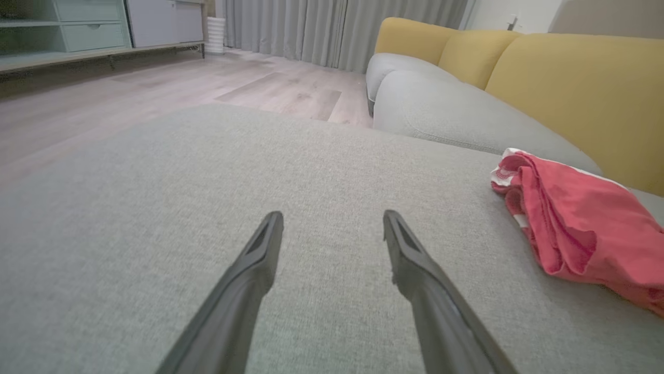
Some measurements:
A string stretched from the surface at (390,51) to the surface at (93,136) would measure 2.56 m.
Relative to the camera, the surface at (383,259) sits at a depth of 0.19 m.
The camera depth at the surface at (93,136) is 0.99 m.
Along the camera's viewing axis, the surface at (390,51) is 2.58 m out.
